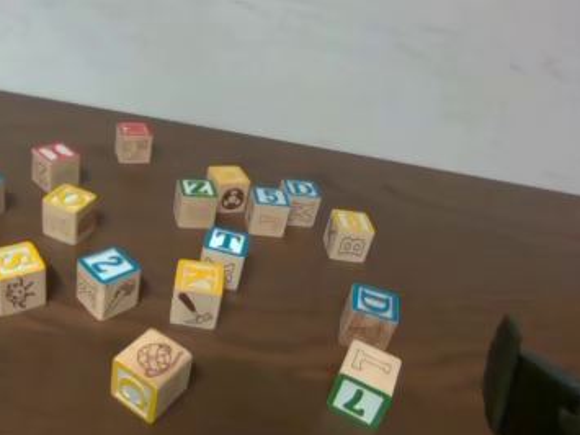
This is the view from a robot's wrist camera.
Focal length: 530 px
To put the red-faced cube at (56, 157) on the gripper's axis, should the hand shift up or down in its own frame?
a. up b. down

b

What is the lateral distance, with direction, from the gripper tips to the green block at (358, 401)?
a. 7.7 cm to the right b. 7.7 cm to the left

a

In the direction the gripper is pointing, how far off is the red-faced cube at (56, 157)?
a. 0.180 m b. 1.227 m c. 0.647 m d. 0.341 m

d

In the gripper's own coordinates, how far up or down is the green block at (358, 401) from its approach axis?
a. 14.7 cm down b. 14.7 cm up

a

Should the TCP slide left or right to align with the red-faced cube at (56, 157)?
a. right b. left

b

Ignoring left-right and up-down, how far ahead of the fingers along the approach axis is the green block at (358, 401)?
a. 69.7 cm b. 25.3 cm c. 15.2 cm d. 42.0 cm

c

